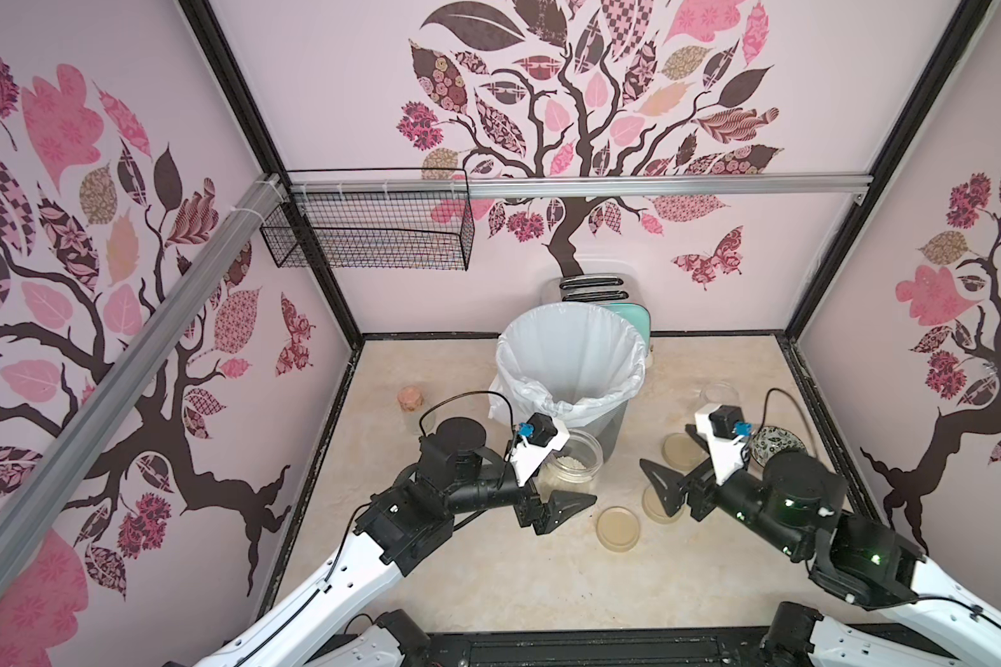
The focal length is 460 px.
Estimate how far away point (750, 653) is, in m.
0.762
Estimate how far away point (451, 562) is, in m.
0.875
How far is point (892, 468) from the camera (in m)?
0.938
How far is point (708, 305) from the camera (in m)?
1.206
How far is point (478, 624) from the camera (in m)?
0.796
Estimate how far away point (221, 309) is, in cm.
77.8
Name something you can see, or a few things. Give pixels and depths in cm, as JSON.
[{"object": "small bottle with cork", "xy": [409, 397], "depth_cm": 96.7}, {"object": "mint green toaster", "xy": [621, 294], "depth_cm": 107.5}]
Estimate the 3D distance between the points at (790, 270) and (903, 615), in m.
0.909
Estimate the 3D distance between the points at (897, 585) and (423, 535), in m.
0.480
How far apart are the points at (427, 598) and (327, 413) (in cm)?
55.0
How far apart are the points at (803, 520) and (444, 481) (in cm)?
37.9
